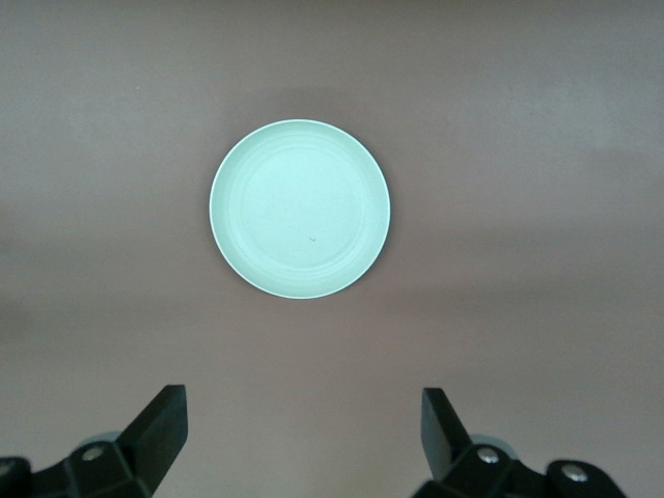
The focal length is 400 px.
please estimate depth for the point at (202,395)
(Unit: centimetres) Maybe 57.9 centimetres.
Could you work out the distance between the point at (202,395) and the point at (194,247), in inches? That's roughly 8.6 inches.
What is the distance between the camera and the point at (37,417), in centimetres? Around 58.6 centimetres.
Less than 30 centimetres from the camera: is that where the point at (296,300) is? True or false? false
